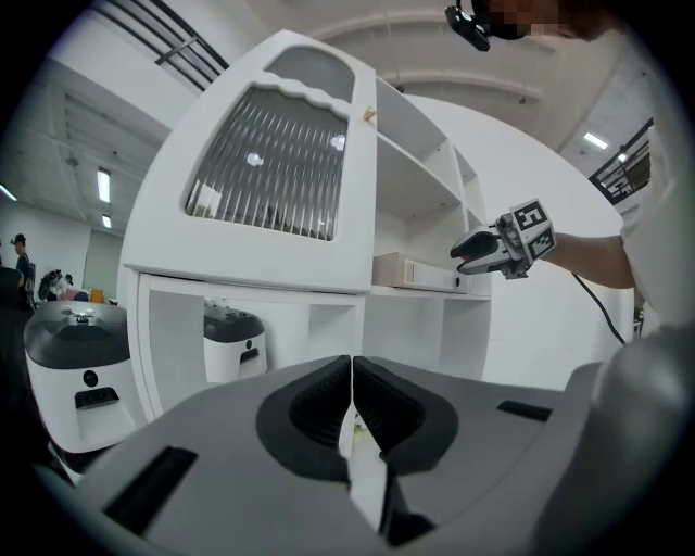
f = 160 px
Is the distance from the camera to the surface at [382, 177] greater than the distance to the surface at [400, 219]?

no

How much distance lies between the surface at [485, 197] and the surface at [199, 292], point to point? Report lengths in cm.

120.1

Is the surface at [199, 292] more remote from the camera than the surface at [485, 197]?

no

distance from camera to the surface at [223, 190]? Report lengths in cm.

14.4

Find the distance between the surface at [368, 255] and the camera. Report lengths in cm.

22.9

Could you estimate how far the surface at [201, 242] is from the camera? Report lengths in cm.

12.9

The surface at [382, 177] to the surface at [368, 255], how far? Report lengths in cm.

31.2

